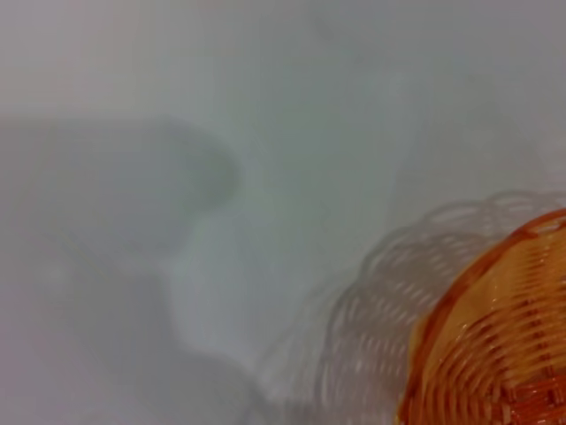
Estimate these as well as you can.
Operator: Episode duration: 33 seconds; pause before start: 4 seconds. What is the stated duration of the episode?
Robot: The stated duration of the episode is 33 seconds.
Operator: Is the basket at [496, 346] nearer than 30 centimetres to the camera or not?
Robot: Yes
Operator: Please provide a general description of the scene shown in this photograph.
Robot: The photograph shows a plain, pale grey surface with several soft shadows across it. Part of an orange-brown woven basket is visible in the lower right corner, and its openwork rim casts a lattice-like shadow. The rest of the surface appears bare.
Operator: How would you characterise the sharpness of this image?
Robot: Soft and somewhat blurry.
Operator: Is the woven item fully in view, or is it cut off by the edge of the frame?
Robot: It is cut off by the edge of the frame.
